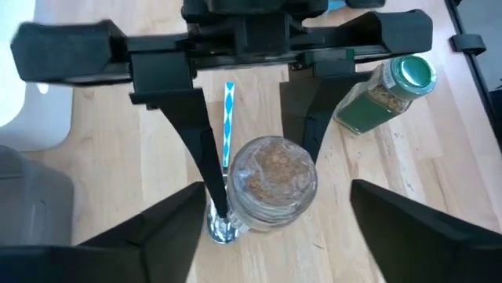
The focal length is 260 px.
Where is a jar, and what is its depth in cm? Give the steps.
Position in the image: (380, 97)
Opposite edges: (343, 125), (427, 61)
Span in pixels = √((427 - 343)² + (125 - 61)²) = 106 px
Real span ≈ 10.8 cm
Depth = focal length · real span / span in pixels = 260 · 10.8 / 106 = 26.5 cm
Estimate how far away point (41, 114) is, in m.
0.212
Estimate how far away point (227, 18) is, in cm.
9.9
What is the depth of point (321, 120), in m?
0.132
